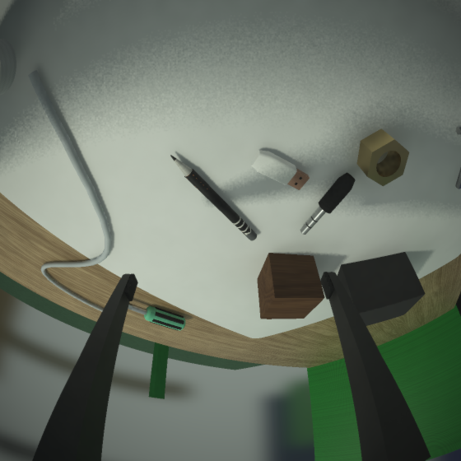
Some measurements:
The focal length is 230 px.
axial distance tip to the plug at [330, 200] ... 5 centimeters.
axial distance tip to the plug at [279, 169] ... 5 centimeters.
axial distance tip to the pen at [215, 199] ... 6 centimeters.
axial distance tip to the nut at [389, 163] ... 5 centimeters.
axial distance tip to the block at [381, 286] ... 4 centimeters.
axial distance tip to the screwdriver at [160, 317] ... 7 centimeters.
